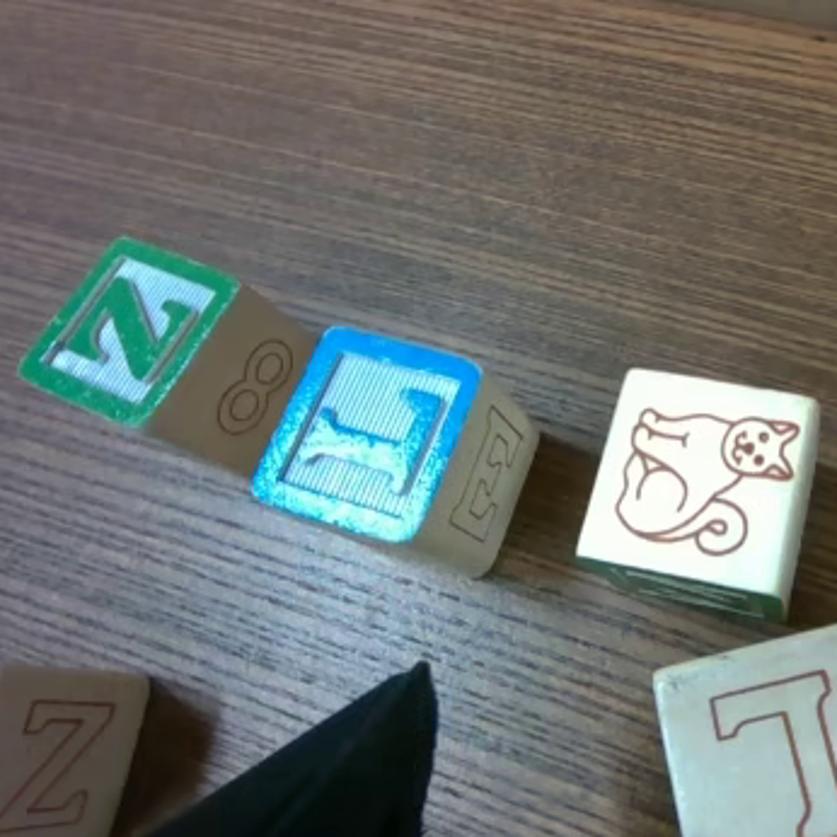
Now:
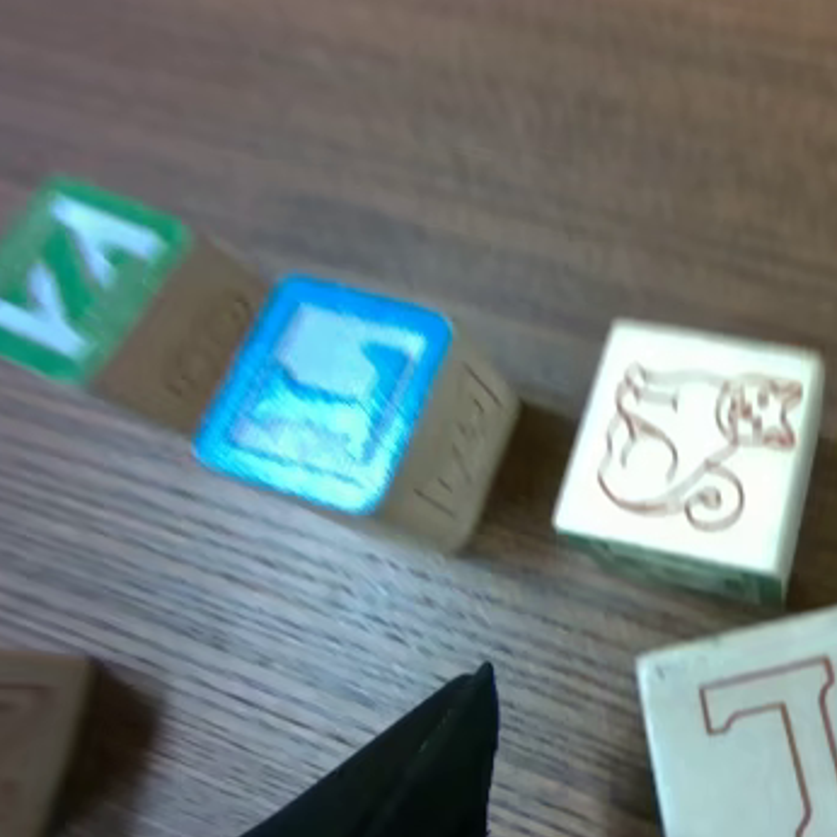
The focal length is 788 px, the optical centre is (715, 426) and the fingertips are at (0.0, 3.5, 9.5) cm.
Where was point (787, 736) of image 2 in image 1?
[789, 741]
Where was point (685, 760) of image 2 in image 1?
[698, 764]
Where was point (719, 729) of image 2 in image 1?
[728, 736]
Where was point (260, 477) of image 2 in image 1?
[306, 510]
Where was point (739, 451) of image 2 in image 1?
[742, 485]
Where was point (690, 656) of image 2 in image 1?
[701, 670]
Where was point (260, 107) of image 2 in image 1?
[291, 158]
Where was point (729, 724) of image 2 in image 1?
[736, 731]
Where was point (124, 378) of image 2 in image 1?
[179, 420]
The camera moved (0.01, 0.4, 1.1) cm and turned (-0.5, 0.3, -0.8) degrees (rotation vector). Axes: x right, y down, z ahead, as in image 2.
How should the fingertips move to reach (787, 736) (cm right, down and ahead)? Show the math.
Same point in image 1: (789, 741)
Lens distortion: small
Corrected for the turn = (789, 741) rotated by (0.5, -0.3, 0.8) degrees = (780, 734)
Disparity in x = 780 - 787 = -7 px, too small to triangulate
Estimated depth: about 8.9 cm
Right of the camera = (x - centre x) * depth / focal length = (787 - 715) * 8.9 / 788 = 0.8 cm
Down from the camera = (y - centre y) * depth / focal length = (736 - 426) * 8.9 / 788 = 3.5 cm
From the fingertips = (right, down, depth) - fingertips = (0.8, 3.5, 8.9) - (0.0, 3.5, 9.5) = (0.8, 0.0, -0.6) cm
Would closing now pinch that exact spot? yes
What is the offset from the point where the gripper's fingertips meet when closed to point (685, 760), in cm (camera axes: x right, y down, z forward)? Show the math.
Same point in image 1: (698, 764)
Lens distortion: small
Corrected for the turn = (698, 764) rotated by (0.5, -0.3, 0.8) degrees = (689, 756)
Disparity in x = 689 - 685 = 4 px, too small to triangulate
Estimated depth: about 8.8 cm
Right of the camera = (x - centre x) * depth / focal length = (685 - 715) * 8.8 / 788 = -0.3 cm
Down from the camera = (y - centre y) * depth / focal length = (760 - 426) * 8.8 / 788 = 3.7 cm
From the fingertips = (right, down, depth) - fingertips = (-0.3, 3.7, 8.8) - (0.0, 3.5, 9.5) = (-0.3, 0.2, -0.7) cm
Would closing now pinch that exact spot? yes
